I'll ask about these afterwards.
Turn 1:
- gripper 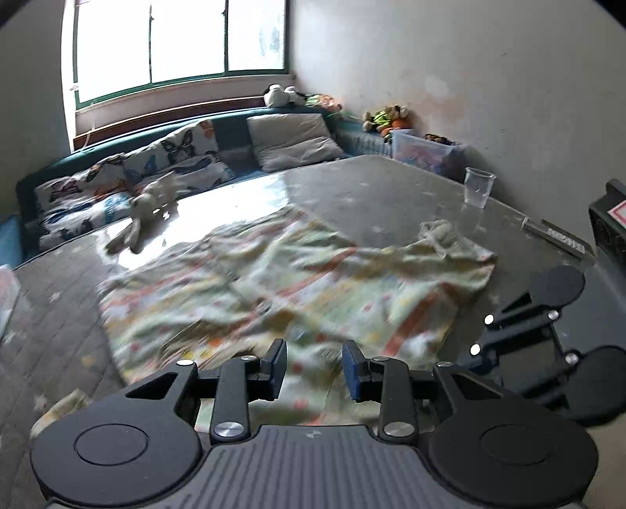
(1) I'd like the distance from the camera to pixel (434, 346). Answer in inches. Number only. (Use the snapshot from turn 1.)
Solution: 9.6
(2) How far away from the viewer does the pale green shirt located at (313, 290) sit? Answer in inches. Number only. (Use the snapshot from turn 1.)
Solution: 12.5
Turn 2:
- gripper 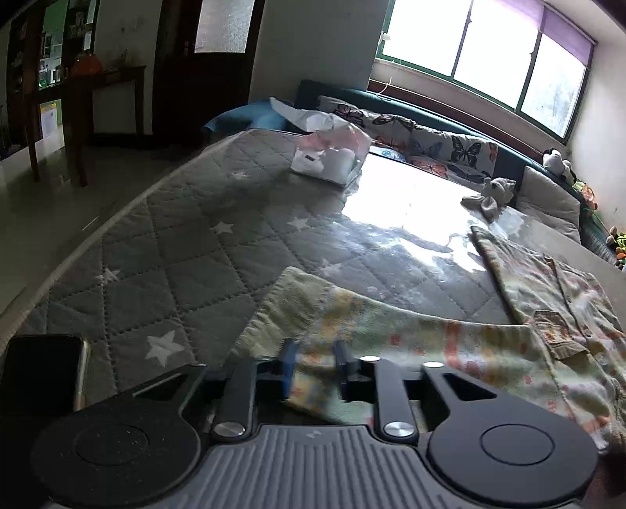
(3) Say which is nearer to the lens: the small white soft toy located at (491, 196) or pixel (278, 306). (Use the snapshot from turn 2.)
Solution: pixel (278, 306)
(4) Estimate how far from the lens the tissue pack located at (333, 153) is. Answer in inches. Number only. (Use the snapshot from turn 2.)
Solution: 14.0
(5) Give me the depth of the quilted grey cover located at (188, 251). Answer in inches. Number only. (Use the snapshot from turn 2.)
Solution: 9.0
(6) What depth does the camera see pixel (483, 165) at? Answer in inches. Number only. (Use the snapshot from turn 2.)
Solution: 58.7
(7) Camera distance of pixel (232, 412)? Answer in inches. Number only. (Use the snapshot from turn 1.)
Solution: 2.7
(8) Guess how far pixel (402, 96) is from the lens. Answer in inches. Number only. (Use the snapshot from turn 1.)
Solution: 66.9
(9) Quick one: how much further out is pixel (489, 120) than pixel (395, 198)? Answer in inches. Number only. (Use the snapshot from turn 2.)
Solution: 59.0
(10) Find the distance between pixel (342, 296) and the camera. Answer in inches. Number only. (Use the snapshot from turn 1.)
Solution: 12.1
